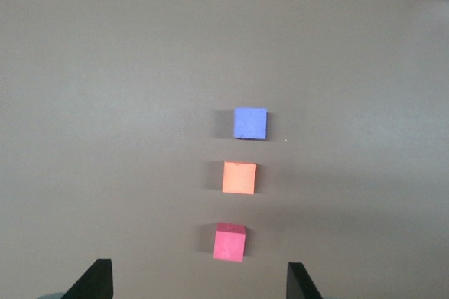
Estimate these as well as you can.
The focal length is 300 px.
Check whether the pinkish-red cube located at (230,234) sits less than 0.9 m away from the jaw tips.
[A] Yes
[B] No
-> A
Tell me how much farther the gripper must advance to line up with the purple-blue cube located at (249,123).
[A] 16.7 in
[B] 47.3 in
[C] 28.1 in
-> A
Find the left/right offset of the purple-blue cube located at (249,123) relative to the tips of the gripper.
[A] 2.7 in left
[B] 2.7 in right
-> B
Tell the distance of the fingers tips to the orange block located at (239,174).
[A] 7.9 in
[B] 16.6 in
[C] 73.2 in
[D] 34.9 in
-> B
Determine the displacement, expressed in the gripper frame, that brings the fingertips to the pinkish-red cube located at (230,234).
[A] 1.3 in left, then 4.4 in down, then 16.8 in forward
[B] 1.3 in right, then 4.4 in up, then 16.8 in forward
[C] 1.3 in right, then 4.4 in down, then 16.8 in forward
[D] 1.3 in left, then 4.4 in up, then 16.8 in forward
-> C
